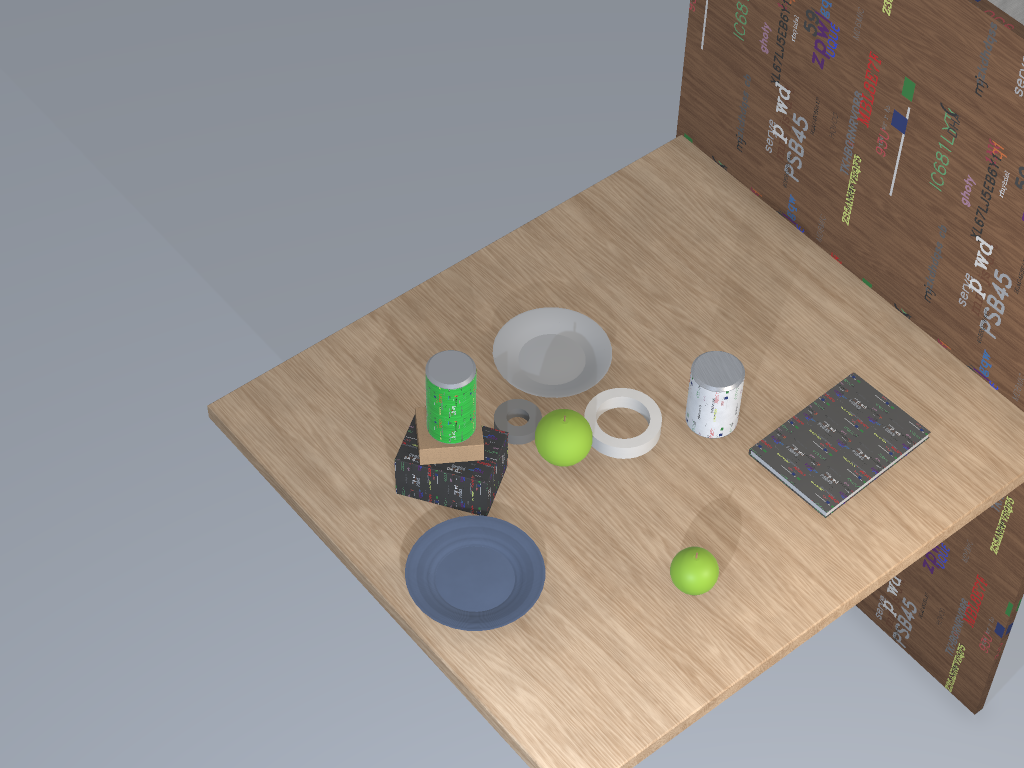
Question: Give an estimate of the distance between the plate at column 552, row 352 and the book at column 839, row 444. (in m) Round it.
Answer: 0.4 m

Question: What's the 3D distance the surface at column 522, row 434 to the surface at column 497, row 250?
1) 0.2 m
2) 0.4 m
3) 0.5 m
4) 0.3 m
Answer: 2)

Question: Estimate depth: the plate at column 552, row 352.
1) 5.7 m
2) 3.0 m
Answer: 2)

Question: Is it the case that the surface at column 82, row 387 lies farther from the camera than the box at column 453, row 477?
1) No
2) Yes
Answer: 2)

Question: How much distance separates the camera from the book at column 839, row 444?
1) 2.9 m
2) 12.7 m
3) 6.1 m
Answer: 1)

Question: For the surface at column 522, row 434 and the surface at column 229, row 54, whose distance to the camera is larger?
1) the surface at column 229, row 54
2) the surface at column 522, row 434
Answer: 1)

